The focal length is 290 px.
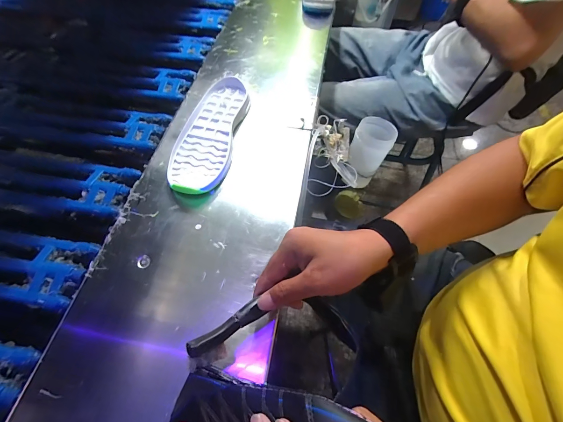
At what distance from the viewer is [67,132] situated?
527 mm

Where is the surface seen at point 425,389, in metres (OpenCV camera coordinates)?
(0.157, 0.195, 0.315)

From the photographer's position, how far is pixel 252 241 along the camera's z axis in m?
0.372

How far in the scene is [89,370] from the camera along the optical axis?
0.312 metres

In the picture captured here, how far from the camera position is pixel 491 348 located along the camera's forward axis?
259 millimetres

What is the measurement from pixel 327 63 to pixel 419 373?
843mm

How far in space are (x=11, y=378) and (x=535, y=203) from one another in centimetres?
60.5

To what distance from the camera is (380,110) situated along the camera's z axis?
73.7 centimetres

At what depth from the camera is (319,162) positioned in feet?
1.704

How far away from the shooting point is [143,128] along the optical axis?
52.4 centimetres

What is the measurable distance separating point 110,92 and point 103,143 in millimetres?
151

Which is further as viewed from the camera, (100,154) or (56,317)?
(100,154)

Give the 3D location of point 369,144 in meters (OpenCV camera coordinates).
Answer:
(0.157, -0.120, 0.514)

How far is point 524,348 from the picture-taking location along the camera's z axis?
0.771 feet

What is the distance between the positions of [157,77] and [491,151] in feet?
1.997

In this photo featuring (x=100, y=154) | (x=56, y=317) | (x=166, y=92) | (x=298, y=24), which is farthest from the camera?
(x=298, y=24)

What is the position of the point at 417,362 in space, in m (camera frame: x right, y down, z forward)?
(0.163, 0.182, 0.345)

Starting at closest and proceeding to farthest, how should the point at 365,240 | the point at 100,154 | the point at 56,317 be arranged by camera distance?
the point at 365,240 < the point at 56,317 < the point at 100,154

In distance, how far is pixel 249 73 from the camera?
1.850ft

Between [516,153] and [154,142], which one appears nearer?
[516,153]

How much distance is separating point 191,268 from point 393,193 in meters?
1.109

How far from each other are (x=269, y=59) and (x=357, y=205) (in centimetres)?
40.3

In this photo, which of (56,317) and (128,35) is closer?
(56,317)
